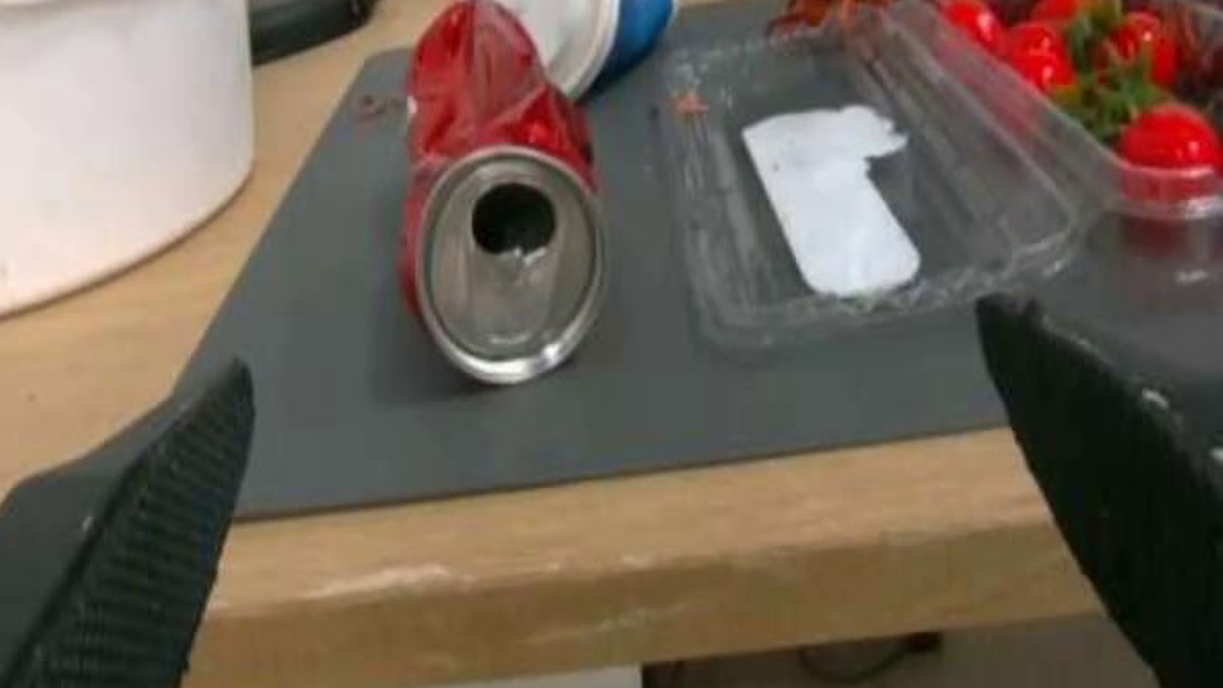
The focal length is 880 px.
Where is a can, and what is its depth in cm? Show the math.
Location: (503, 269)
Opposite edges: (407, 190), (595, 190)
Span in pixels = 595 - 407 = 188 px
True span ≈ 5.2 cm
Distance = focal length · true span / span in pixels = 880 · 5.2 / 188 = 24.3 cm
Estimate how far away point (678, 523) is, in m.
0.207
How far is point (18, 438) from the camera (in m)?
0.280
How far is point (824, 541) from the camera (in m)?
0.197
